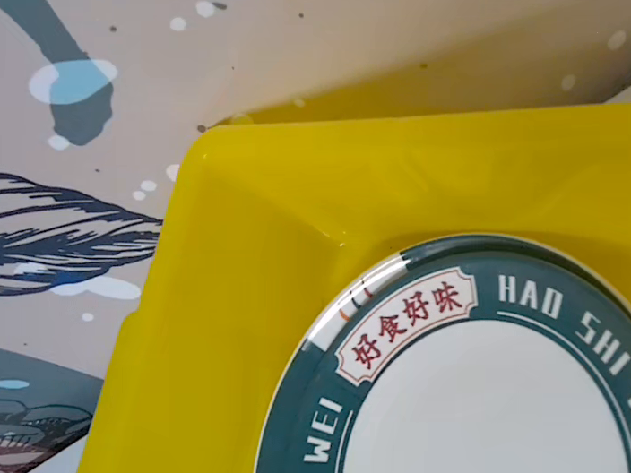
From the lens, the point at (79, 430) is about 458 mm away.
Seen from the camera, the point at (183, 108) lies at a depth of 281 mm.
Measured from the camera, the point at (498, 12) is 258 mm away.
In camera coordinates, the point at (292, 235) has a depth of 313 mm.
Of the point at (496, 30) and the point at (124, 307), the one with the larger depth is the point at (124, 307).
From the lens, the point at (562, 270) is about 224 mm away.
